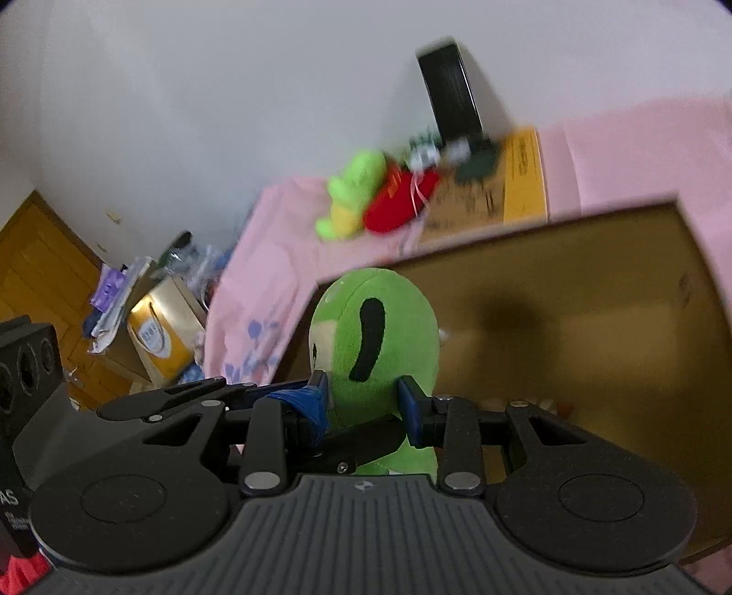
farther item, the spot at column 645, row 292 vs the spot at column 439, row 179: The spot at column 439, row 179.
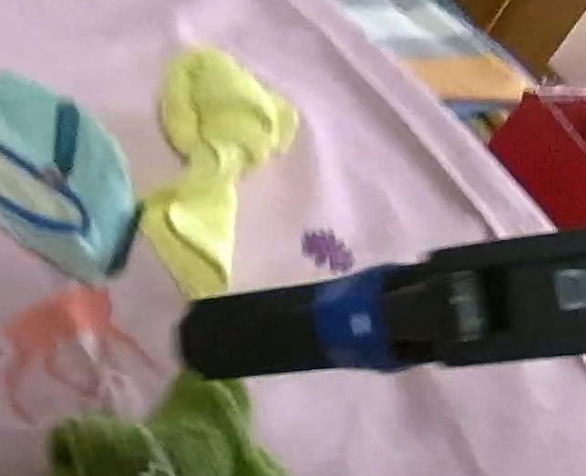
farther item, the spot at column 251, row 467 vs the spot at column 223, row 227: The spot at column 223, row 227.
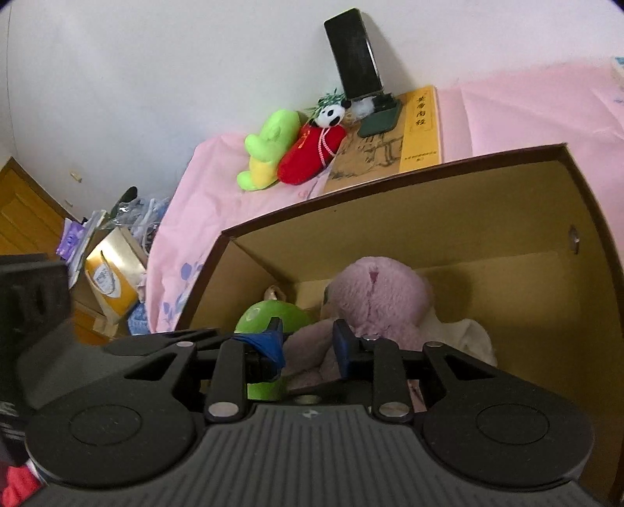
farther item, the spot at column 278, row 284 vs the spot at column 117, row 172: The spot at column 117, row 172.
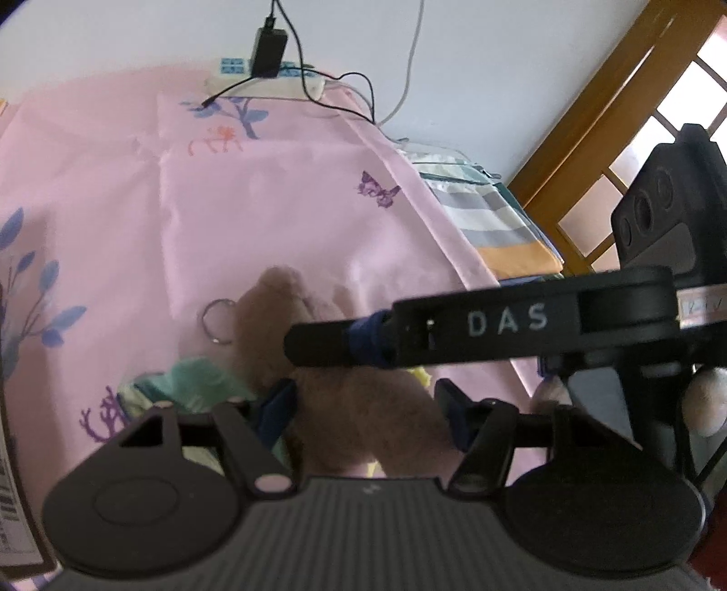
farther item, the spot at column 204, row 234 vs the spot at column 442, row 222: The spot at column 442, row 222.
